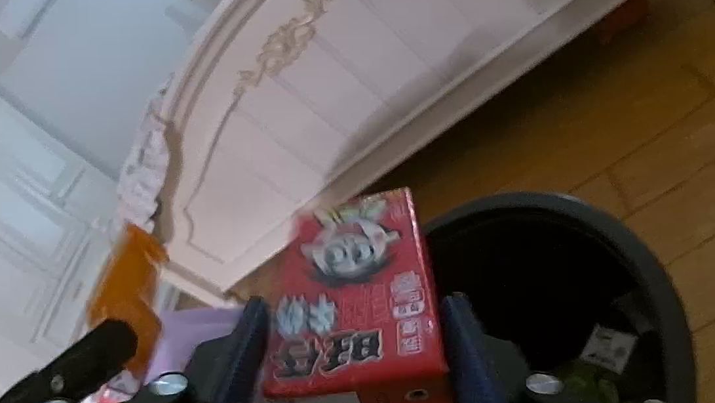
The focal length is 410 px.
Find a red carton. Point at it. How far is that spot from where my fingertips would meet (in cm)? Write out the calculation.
Where the fingertips would meet: at (352, 321), depth: about 12.9 cm
Red carton: at (358, 317), depth: about 11.4 cm
Ahead = object depth - fingertip depth = 11.4 - 12.9 = -1.5 cm
Right of the fingertips: about 0.2 cm
Down from the fingertips: about -0.6 cm
Distance = sqrt(ahead^2 + right^2 + down^2) = sqrt((-1.5)^2 + 0.2^2 + (-0.6)^2) = 1.6 cm
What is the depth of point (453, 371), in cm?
10.2
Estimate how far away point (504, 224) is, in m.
0.270
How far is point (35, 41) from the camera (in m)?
2.134
